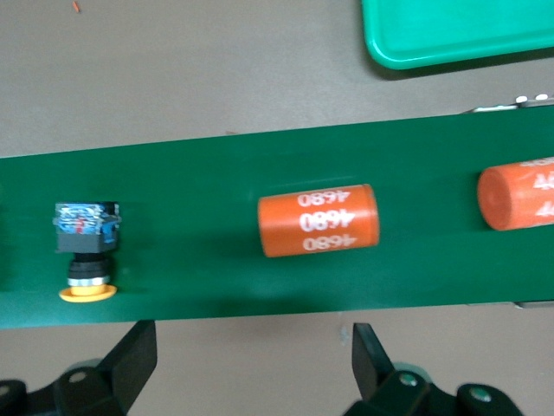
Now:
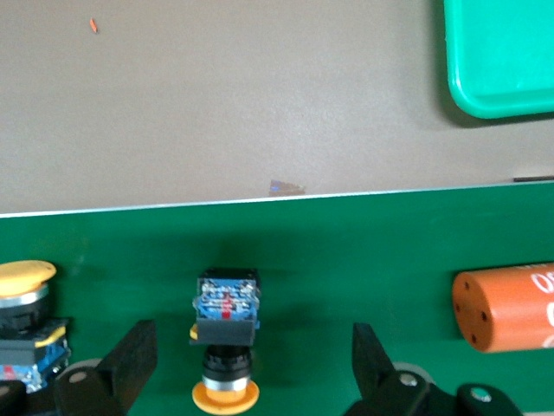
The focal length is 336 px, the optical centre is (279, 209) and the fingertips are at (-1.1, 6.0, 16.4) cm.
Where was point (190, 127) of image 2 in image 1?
[157, 89]
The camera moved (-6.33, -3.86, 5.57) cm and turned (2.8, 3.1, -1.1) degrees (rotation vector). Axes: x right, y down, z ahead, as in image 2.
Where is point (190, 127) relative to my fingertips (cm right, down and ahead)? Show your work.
Same point in image 1: (157, 89)
Lens distortion: small
Corrected for the turn = (157, 89) rotated by (-2.8, -3.1, 1.1) degrees = (140, 102)
Disparity in x = 140 - 190 = -50 px
Pixels from centre = 140 - 279 = -139 px
Depth = (focal length * move right - pixels from centre * move ahead) / disparity = (336 * (-6.33) - (-139) * 5.57) / (-50) = (-2126.88 - (-774.23)) / (-50) = -1352.65 / (-50) = 27.1 cm
Right of the camera = (x - centre x) * depth / focal length = (190 - 279) * 27.1 / 336 = -7.2 cm
Down from the camera = (y - centre y) * depth / focal length = (127 - 209) * 27.1 / 336 = -6.6 cm
Offset = (right, down, depth) - fingertips = (-7.2, -6.6, 27.1) - (-1.1, 6.0, 16.4) = (-6.1, -12.6, 10.7) cm
Is that point where the fingertips would close? no
